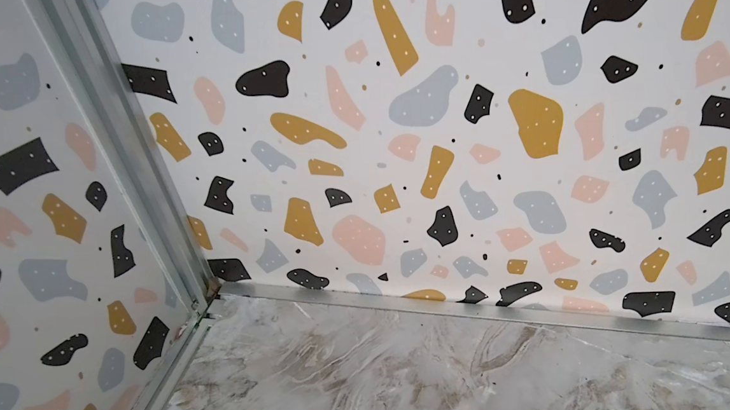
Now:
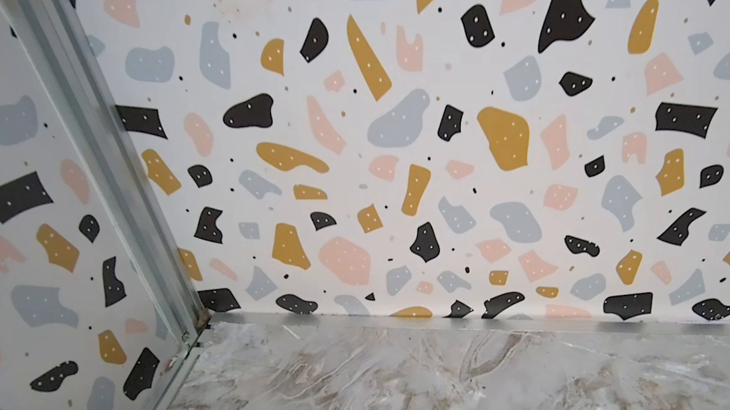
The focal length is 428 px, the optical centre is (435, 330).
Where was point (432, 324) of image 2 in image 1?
[445, 308]
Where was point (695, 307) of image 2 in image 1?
[717, 309]
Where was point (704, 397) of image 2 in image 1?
[718, 409]
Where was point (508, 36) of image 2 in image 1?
[549, 12]
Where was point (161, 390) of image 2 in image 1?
[170, 360]
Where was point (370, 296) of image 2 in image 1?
[383, 276]
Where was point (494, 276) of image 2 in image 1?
[512, 265]
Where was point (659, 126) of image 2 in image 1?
[704, 121]
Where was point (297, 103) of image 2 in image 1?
[315, 73]
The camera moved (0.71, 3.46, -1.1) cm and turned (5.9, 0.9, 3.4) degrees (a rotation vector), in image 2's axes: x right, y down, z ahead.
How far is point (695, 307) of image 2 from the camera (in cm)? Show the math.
Same point in image 1: (717, 309)
Lens distortion: small
Without the rotation = (717, 309) rotated by (-5.9, -0.9, -3.4) degrees = (707, 337)
Parallax in y = 337 − 307 = 30 px
Pixels from centre = 337 − 330 = 7 px
Depth = (focal length × move down − pixels from centre × move ahead) / parallax = (428 × 3.46 − 7 × (-1.1)) / 30 = (1480.88 − (-7.7)) / 30 = 1488.58 / 30 = 49.6 cm
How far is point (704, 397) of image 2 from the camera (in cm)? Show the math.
Same point in image 1: (718, 409)
Lens distortion: small
Without the rotation = (718, 409) rotated by (-5.9, -0.9, -3.4) degrees = (720, 437)
Parallax in y = 437 − 397 = 40 px
Pixels from centre = 437 − 330 = 107 px
Depth = (focal length × move down − pixels from centre × move ahead) / parallax = (428 × 3.46 − 107 × (-1.1)) / 40 = (1480.88 − (-117.7)) / 40 = 1598.58 / 40 = 40.0 cm
